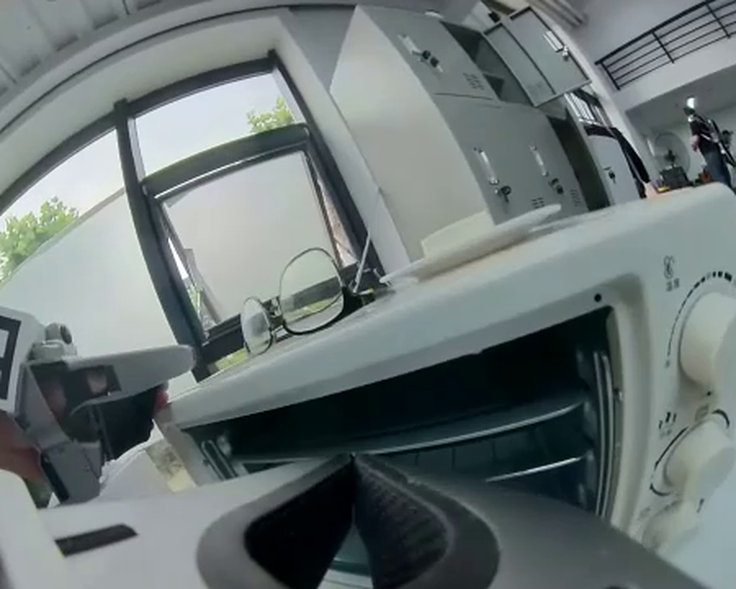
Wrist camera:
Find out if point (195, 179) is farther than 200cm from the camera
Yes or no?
No.
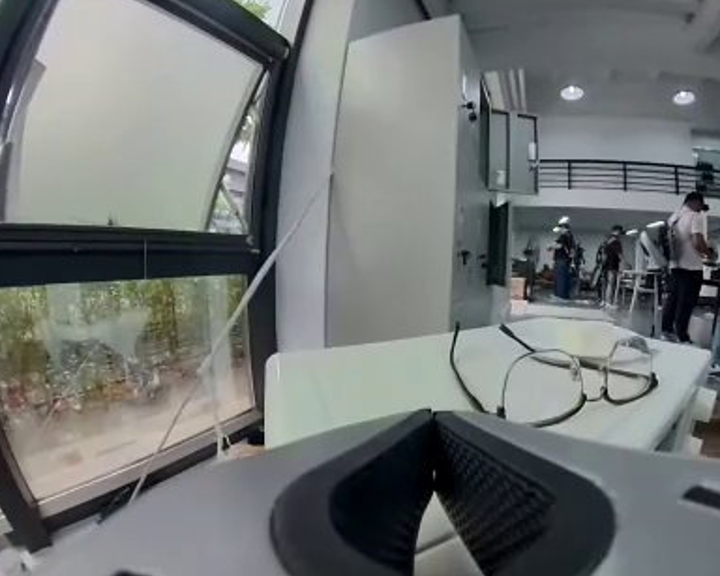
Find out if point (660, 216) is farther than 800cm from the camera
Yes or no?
No.
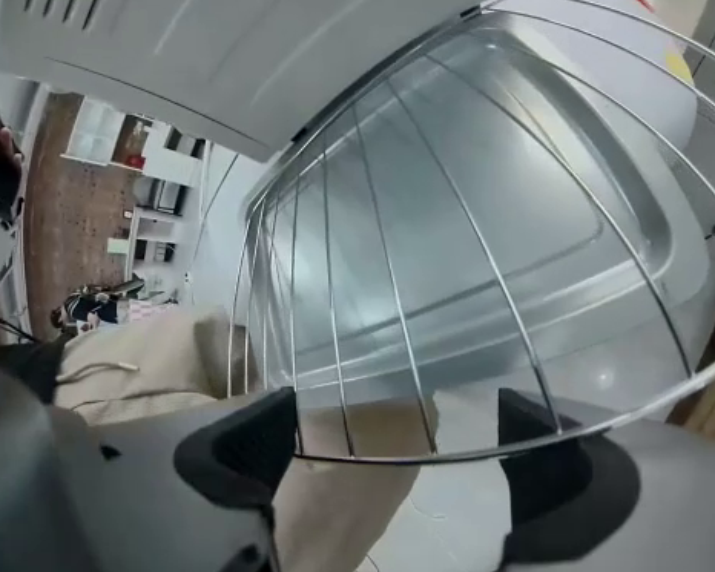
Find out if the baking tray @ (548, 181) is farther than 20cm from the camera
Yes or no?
No.
